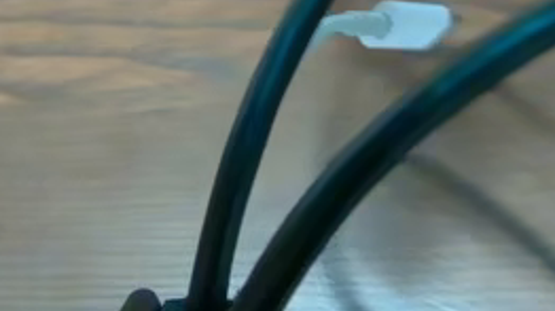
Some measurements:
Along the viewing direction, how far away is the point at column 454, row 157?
29.3 cm.
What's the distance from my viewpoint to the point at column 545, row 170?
29.0 cm.
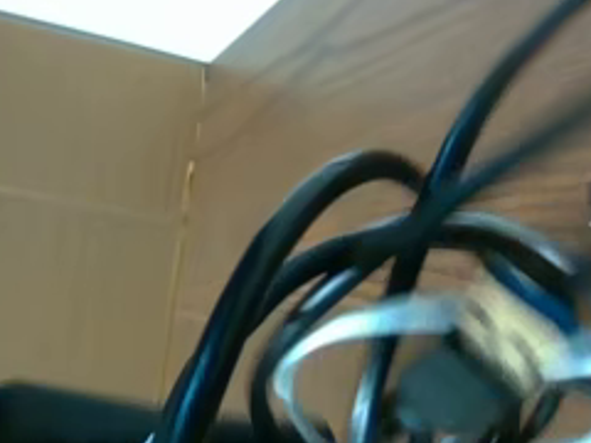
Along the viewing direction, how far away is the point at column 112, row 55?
102.8 cm.
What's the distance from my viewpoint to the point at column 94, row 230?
98.7 cm.
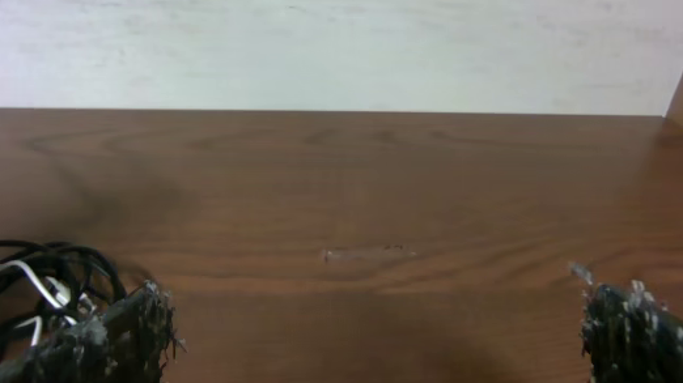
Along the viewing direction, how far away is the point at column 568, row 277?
34.4 cm.
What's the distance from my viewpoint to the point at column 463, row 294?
32.7 cm.
